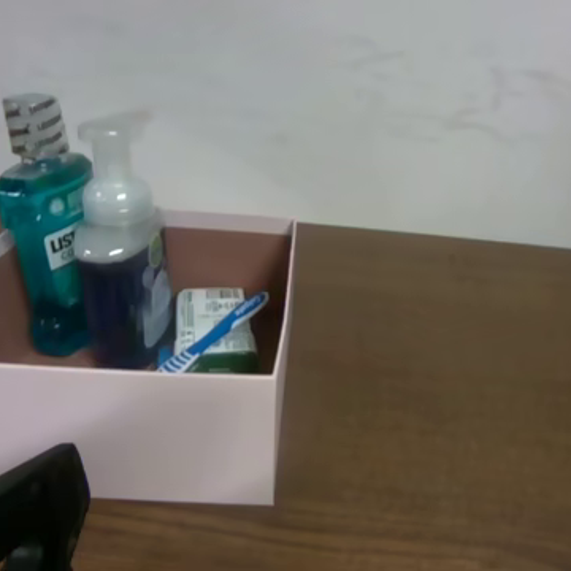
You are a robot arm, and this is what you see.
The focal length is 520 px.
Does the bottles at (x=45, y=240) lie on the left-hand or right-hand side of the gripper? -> The answer is left.
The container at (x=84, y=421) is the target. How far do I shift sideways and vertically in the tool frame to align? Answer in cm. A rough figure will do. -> Shift 12 cm left and 9 cm down.
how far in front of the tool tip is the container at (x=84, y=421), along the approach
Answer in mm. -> 123 mm forward.
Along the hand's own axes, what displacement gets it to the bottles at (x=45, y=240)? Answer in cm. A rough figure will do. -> Shift 19 cm left, 4 cm down and 24 cm forward.
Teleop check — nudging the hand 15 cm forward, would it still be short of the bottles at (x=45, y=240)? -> Yes
